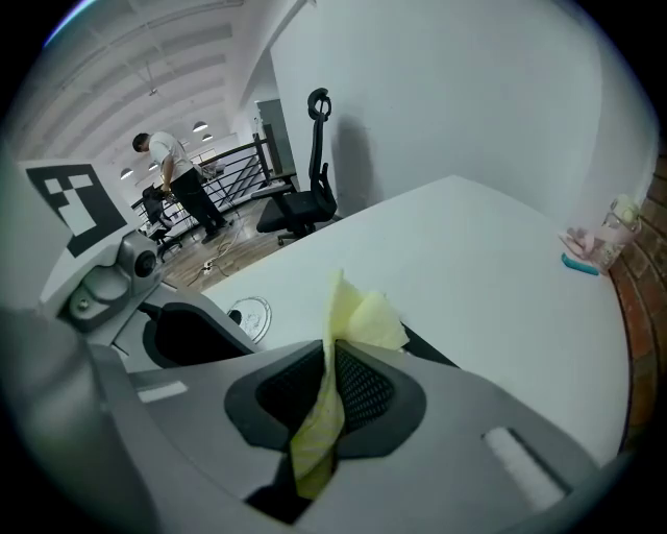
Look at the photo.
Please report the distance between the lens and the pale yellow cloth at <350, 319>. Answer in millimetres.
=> 114
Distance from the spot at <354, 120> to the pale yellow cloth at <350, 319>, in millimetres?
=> 1191
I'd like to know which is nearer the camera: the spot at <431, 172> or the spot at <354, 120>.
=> spot at <431, 172>
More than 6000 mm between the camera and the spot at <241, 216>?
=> No
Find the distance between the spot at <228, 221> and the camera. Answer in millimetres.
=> 2220
